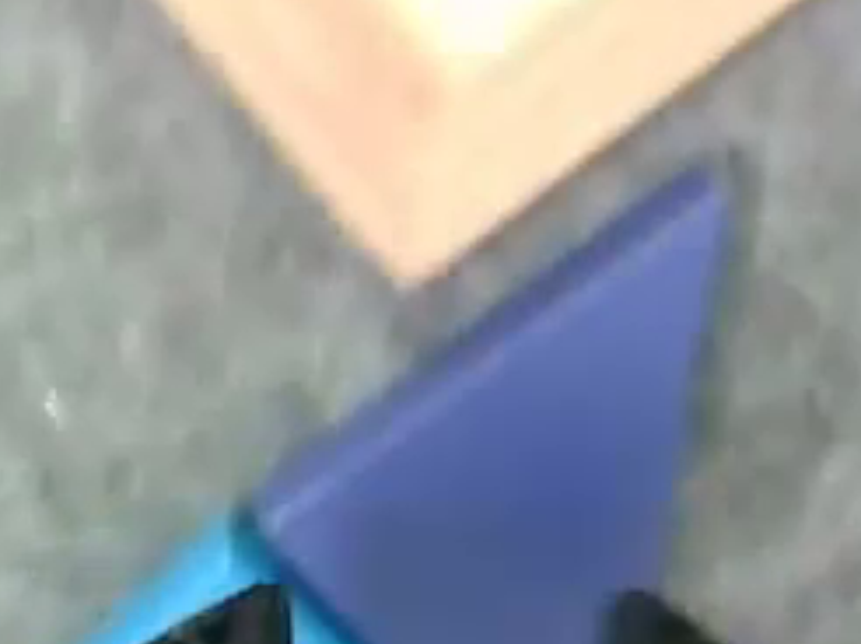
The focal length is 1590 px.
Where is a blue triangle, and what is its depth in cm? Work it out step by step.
Pixel: (474, 519)
Endpoints: (326, 437), (673, 520)
Apparent span = sqrt((673 - 326)**2 + (520 - 437)**2) = 357 px
True span ~ 2.9 cm
Depth = focal length * true span / apparent span = 1590 * 2.9 / 357 = 12.9 cm
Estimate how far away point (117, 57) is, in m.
0.12
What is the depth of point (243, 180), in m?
0.13
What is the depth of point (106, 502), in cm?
13.8
